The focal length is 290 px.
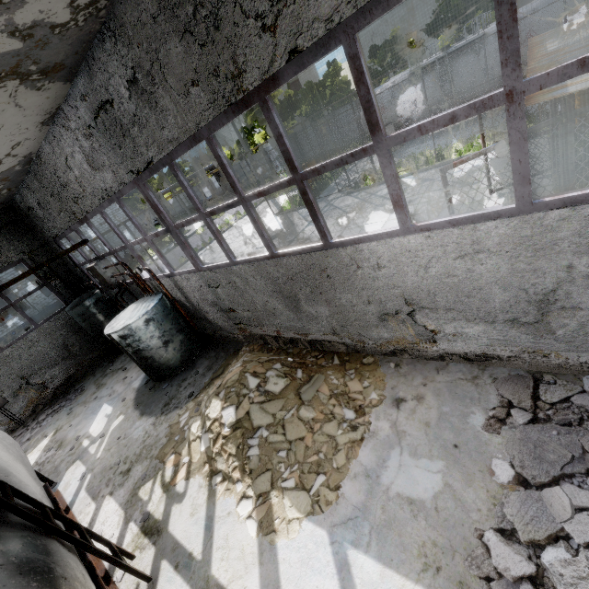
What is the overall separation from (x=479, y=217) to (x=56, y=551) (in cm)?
616

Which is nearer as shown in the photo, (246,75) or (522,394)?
(246,75)

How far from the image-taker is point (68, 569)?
10.1 ft

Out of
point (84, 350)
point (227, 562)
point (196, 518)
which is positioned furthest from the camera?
point (84, 350)

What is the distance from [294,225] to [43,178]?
11.3 m

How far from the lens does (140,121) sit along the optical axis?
5.24 metres

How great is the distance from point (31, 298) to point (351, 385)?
120ft

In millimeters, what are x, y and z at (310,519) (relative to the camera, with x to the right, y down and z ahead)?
(230, 3217, 4211)

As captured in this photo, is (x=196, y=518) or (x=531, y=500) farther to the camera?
(x=196, y=518)

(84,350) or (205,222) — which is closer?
(205,222)

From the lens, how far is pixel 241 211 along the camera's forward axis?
30.4 metres

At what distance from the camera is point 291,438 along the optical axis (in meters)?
5.19

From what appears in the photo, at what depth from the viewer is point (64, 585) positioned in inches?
110

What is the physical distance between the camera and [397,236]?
167 inches

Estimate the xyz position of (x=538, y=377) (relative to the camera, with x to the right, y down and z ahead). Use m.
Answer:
(3.61, 1.23, 4.35)

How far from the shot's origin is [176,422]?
23.9 ft

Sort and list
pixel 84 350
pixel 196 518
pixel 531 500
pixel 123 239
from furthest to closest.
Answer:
1. pixel 84 350
2. pixel 123 239
3. pixel 196 518
4. pixel 531 500

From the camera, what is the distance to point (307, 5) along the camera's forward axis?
9.96 feet

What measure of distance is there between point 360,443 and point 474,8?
1469 inches

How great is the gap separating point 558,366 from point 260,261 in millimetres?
5138

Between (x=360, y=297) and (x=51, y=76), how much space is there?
21.2 ft

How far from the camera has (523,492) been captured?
11.2 ft

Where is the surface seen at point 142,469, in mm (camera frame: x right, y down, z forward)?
(-3384, 3895, 6543)
